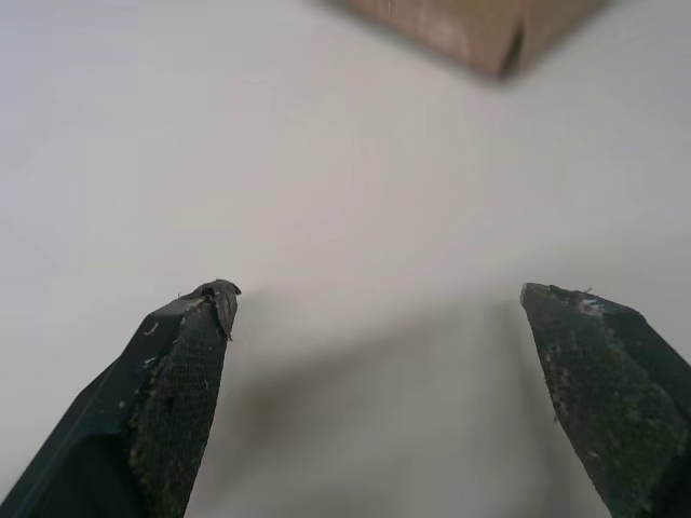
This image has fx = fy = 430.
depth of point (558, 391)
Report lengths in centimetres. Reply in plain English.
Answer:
Looking through the camera, point (558, 391) is about 8.3 centimetres away.
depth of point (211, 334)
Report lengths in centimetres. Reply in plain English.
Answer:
Looking through the camera, point (211, 334) is about 8.7 centimetres away.
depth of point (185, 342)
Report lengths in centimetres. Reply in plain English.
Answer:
Looking through the camera, point (185, 342) is about 7.4 centimetres away.
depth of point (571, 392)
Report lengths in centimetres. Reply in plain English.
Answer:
Looking through the camera, point (571, 392) is about 7.9 centimetres away.
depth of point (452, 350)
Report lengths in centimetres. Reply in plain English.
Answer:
Looking through the camera, point (452, 350) is about 10.9 centimetres away.
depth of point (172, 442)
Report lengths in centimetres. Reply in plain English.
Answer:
Looking through the camera, point (172, 442) is about 6.7 centimetres away.
